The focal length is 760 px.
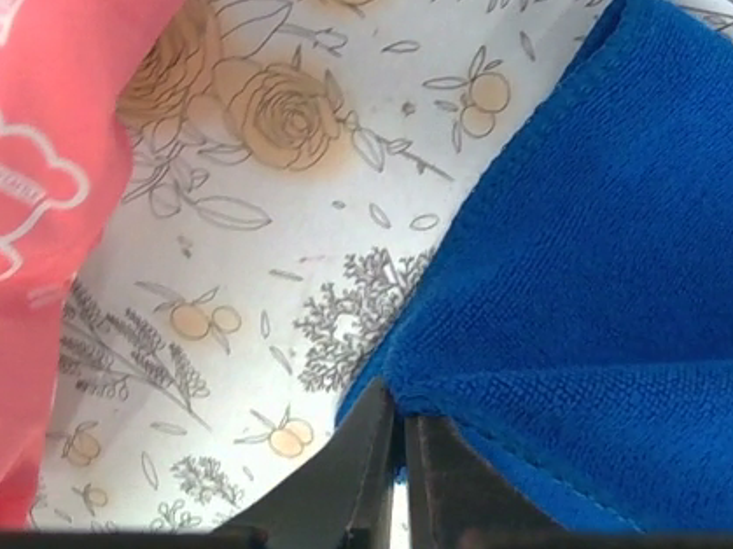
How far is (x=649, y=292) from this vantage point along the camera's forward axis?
178mm

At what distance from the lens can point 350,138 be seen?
195 millimetres

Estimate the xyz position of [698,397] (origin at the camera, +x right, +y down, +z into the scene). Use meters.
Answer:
(0.077, 0.029, 0.169)

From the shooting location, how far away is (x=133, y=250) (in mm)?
215

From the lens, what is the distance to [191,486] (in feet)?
0.80

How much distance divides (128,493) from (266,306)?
8.6 centimetres

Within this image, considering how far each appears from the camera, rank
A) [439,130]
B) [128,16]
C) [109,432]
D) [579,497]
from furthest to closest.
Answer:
[109,432] → [439,130] → [579,497] → [128,16]

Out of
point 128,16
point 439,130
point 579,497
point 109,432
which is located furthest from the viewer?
point 109,432

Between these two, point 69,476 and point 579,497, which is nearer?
point 579,497

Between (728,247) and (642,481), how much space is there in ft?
0.20

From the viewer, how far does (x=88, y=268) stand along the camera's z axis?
0.719ft

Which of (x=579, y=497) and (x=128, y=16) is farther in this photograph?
(x=579, y=497)

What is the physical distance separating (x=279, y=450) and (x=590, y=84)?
0.14 metres

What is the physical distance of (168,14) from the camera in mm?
153

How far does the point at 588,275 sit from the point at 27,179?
0.12 m

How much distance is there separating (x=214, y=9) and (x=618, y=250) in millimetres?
114

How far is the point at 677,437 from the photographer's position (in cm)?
16.8

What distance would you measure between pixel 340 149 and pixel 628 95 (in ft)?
0.24

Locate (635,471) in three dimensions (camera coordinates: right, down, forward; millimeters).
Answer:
(61, 45, 165)

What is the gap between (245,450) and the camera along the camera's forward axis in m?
0.24

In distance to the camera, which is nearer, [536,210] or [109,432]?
[536,210]

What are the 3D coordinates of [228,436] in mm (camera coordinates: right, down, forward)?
(-42, 50, 235)

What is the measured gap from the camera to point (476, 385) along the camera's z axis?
0.15 metres
